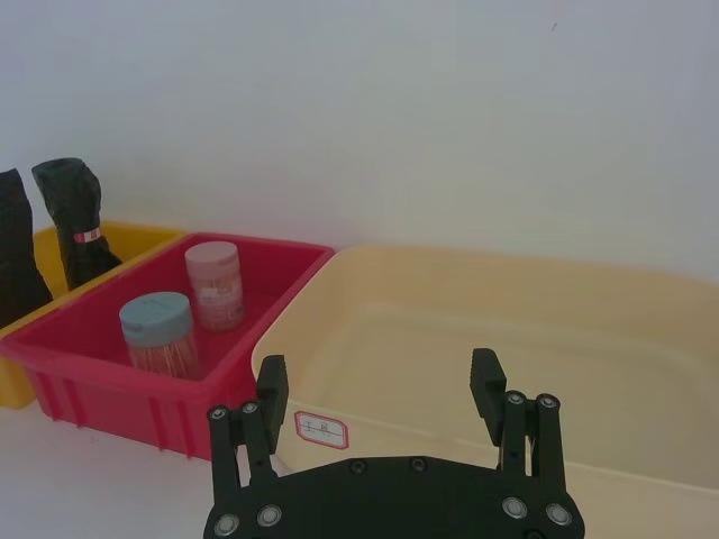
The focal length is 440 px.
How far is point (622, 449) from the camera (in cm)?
31.4
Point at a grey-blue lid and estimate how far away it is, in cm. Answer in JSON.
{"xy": [155, 319], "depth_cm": 31.8}
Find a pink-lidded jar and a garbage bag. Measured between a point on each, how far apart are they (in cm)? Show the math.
Pink-lidded jar: pixel (214, 261), depth: about 41.5 cm
Garbage bag: pixel (69, 184), depth: about 41.9 cm
Offset in the image plane: about 15.9 cm
Depth offset = 41.9 - 41.5 = 0.4 cm
Total distance = sqrt(offset in the image plane^2 + depth offset^2) = sqrt(15.9^2 + 0.4^2) = 15.9 cm
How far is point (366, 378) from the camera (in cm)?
39.0
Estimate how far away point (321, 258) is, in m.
0.451
